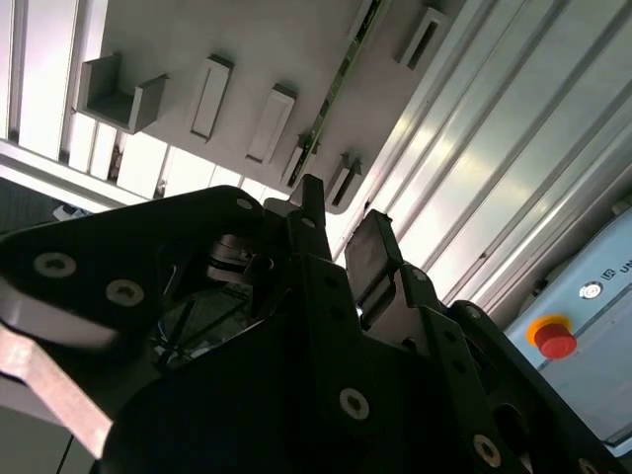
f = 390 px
Operator: the red stop button how wide
(in metres)
Robot: 0.027m
Operator: For my depth test, please say which of the red stop button and the grey holder block at column 104, row 103 is the farther object.
Robot: The red stop button sits farther back.
Operator: I'm wondering how far the red stop button at column 556, row 343 is from the grey holder block at column 104, row 103. (in metres)
Robot: Approximately 0.385m.
